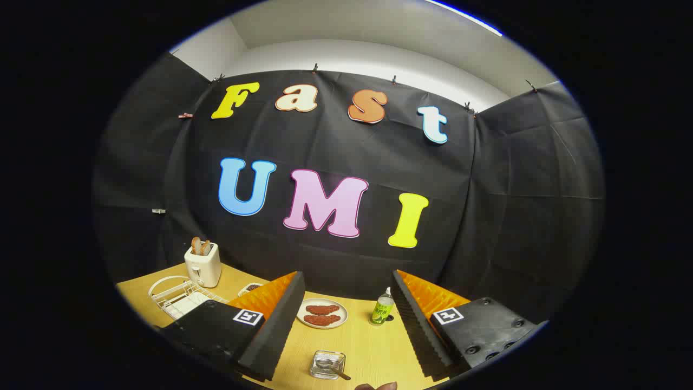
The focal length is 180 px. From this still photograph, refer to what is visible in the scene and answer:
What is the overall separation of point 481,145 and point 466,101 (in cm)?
43.0

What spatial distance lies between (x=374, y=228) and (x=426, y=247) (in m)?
0.323

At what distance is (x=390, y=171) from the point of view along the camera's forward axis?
2.703 feet

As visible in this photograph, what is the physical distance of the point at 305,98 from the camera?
76.7 cm

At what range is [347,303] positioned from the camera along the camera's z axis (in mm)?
644

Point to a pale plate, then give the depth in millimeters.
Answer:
[322,314], 518 millimeters

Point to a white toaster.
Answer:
(203, 265)

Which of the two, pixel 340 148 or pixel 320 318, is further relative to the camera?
pixel 340 148

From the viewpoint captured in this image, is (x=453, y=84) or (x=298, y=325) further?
(x=453, y=84)

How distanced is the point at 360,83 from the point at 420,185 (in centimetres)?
73.2

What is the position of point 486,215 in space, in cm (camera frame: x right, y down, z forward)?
(73.8, 8.5, 75.4)

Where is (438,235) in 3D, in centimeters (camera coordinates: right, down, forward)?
(47.5, 20.7, 86.9)

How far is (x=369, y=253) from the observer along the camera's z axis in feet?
2.685

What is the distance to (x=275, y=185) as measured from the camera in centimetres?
76.9

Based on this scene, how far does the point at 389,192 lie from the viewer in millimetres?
826

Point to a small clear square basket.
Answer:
(327, 364)

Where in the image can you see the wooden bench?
(373,347)

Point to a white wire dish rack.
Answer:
(178, 296)

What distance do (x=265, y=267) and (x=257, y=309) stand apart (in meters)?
0.849

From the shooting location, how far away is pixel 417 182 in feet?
2.763

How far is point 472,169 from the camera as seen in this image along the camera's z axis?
896 mm

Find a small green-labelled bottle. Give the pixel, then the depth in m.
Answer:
(381, 309), 0.483 m

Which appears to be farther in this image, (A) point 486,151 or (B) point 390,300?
(A) point 486,151
